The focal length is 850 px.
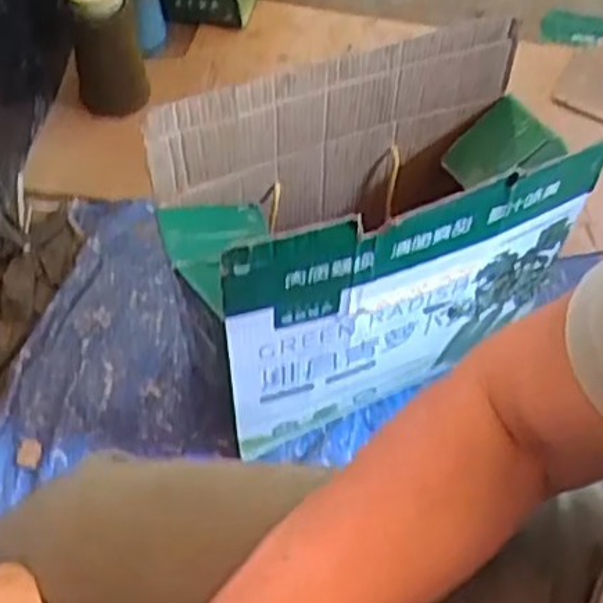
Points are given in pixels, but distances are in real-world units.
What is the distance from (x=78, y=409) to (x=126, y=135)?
42.7 cm

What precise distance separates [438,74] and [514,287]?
21.5 centimetres

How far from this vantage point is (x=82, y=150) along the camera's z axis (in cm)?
110.7

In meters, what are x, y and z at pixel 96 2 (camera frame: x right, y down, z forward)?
(-0.233, -0.340, 0.991)

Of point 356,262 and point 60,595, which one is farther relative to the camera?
point 356,262

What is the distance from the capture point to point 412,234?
0.644 meters

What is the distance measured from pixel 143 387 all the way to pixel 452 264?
1.231 feet

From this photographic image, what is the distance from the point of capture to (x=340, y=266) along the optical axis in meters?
0.648

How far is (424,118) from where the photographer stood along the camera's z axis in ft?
2.550

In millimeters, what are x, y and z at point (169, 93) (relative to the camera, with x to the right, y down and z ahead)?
(-178, -281, 1173)

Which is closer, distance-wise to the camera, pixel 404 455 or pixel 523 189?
pixel 404 455

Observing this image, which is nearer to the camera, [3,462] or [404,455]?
[404,455]

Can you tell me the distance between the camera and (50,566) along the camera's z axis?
0.424 metres

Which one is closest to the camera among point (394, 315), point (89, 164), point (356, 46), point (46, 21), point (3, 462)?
point (394, 315)

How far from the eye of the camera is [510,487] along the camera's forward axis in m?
0.400

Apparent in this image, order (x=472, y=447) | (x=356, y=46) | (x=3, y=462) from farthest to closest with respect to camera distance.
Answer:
(x=356, y=46) → (x=3, y=462) → (x=472, y=447)

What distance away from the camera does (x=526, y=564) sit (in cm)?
47.2

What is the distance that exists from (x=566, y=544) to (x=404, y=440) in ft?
0.439

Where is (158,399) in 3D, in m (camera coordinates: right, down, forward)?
(-0.152, 0.105, 0.910)

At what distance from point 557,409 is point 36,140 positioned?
2.699 feet

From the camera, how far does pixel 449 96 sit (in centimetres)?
76.6

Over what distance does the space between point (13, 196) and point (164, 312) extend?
27.0cm

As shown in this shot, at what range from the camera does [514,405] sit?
1.308 feet
